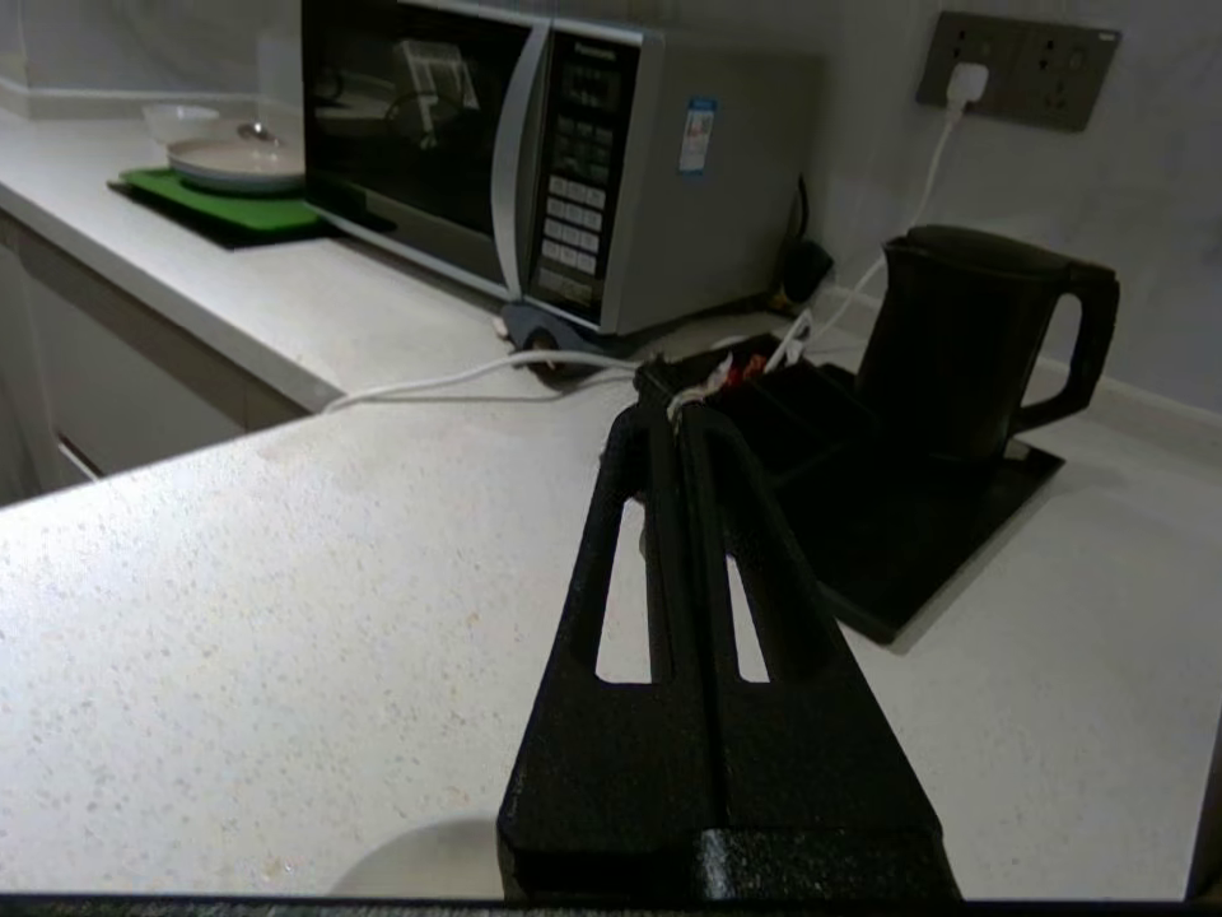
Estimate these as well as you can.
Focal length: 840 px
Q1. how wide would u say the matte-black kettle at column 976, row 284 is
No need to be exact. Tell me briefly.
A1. 182 mm, roughly.

